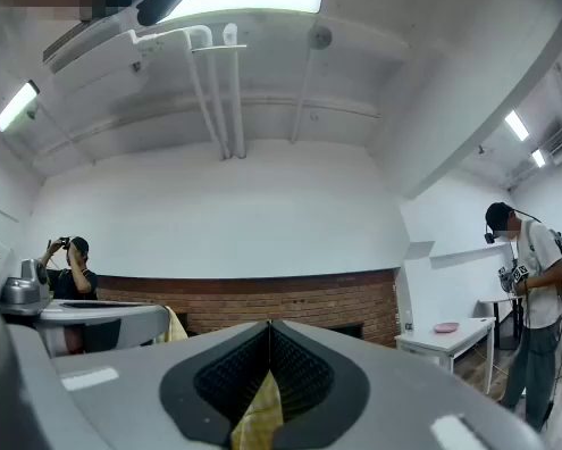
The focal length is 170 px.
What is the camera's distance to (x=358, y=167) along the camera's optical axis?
2.06 meters

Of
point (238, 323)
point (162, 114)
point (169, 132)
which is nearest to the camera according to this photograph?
point (238, 323)

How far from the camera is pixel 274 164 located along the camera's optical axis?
1.92m

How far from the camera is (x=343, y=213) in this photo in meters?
1.76

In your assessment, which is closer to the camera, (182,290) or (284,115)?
(182,290)

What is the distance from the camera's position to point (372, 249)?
5.385 ft

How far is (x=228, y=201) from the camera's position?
1.67 metres

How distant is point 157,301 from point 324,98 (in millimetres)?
2818

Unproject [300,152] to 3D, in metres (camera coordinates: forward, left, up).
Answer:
(2.036, -0.241, 0.891)

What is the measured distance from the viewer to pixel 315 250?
1570 millimetres

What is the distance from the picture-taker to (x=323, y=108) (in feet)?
5.71

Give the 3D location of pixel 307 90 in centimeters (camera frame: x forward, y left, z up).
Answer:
(164.5, -30.1, 150.1)

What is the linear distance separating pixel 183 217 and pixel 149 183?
0.71 m

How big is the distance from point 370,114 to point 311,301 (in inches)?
88.62

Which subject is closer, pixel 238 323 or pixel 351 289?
pixel 238 323

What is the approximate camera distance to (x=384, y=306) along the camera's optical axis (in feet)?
5.08

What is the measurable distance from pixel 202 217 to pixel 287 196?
34.87 inches

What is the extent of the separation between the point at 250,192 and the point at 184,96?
1.34m

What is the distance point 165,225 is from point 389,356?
1.88 metres

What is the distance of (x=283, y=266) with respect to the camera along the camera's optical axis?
1482mm

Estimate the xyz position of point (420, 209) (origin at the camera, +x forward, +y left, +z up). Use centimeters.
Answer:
(164.7, -157.9, 19.3)

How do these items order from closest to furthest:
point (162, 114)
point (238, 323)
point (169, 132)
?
point (238, 323), point (162, 114), point (169, 132)

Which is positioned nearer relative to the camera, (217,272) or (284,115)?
(217,272)
